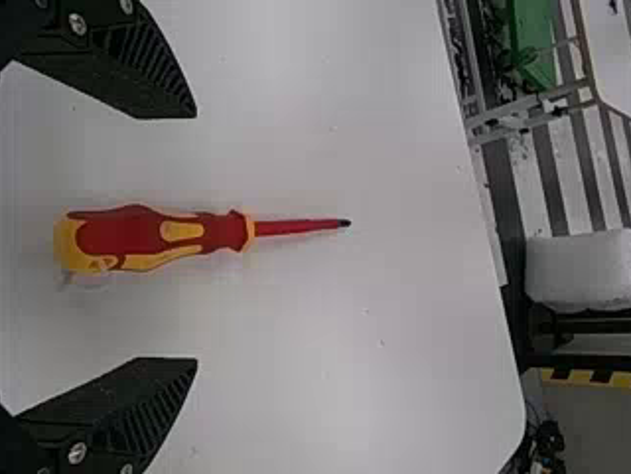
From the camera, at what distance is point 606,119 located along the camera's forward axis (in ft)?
12.74

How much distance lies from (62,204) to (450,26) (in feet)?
7.43

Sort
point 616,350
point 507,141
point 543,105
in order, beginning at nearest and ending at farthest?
point 616,350 < point 507,141 < point 543,105

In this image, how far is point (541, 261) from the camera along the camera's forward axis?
2.13m

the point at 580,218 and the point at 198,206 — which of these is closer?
the point at 198,206

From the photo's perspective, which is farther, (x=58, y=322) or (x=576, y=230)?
(x=576, y=230)

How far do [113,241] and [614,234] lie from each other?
2.31m

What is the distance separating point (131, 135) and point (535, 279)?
227.7 centimetres

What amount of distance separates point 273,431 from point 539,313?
7.423ft

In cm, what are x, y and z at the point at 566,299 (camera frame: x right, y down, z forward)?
(125.3, 31.0, 202.5)

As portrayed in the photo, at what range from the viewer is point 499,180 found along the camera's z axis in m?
2.21

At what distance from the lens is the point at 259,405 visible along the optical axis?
270 millimetres

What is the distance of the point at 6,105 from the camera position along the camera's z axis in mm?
212

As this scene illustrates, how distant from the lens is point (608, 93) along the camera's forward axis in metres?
1.04

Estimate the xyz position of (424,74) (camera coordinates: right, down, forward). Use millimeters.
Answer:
(120, -178, 457)

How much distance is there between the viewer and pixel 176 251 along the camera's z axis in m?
0.22

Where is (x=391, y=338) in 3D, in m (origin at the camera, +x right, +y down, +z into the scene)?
(0.065, 0.086, 0.357)

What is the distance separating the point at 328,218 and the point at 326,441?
0.16 meters

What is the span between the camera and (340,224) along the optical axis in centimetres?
32.9

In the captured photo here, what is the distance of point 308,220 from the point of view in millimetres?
304

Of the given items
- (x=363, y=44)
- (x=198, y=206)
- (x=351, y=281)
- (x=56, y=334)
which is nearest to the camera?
(x=56, y=334)

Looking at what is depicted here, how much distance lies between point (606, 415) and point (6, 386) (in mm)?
2436

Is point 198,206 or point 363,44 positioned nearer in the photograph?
point 198,206
